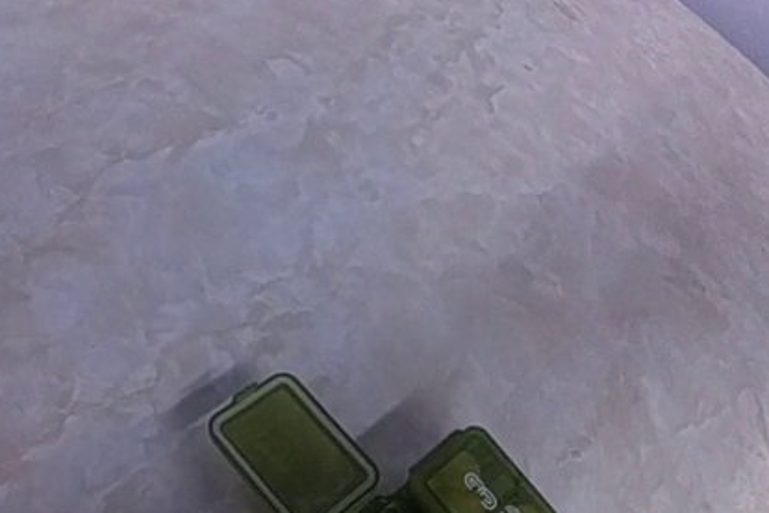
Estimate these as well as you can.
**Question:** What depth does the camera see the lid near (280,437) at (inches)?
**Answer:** 6.5 in.

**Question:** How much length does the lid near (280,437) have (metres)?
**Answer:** 0.041 m.

